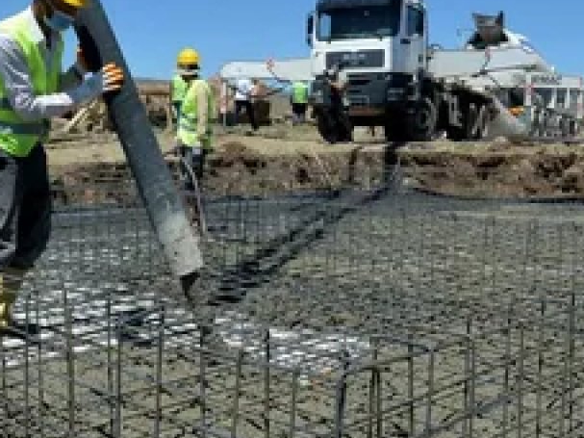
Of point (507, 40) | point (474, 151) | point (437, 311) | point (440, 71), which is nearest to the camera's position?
point (437, 311)

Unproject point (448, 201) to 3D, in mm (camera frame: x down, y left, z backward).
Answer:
(-189, -1695, -9608)

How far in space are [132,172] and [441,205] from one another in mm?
5638

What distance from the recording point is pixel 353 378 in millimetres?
3241

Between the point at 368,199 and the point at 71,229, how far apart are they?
3556 millimetres

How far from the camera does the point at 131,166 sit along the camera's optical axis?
13.4ft

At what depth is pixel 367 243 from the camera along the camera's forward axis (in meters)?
6.67

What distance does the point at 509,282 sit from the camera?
532 centimetres

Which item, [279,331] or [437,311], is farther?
[437,311]

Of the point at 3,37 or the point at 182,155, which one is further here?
the point at 182,155

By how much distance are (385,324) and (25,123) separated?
1797 millimetres

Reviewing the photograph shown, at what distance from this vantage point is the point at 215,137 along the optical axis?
47.8ft

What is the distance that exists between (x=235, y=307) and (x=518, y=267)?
7.37ft

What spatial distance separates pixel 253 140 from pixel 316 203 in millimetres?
5618

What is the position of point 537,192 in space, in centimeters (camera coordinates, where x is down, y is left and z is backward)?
(-36, -328, -1189)

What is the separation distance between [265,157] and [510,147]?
357 centimetres

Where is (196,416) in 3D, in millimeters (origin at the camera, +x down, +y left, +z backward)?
(679, 329, -3048)

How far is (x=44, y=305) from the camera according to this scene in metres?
3.92

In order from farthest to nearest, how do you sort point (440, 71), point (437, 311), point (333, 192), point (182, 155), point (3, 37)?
point (440, 71)
point (333, 192)
point (182, 155)
point (437, 311)
point (3, 37)

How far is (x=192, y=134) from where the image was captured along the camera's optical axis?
7.44 metres

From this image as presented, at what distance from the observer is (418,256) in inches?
232

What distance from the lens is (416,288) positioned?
501 centimetres

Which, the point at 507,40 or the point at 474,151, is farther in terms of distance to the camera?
the point at 507,40
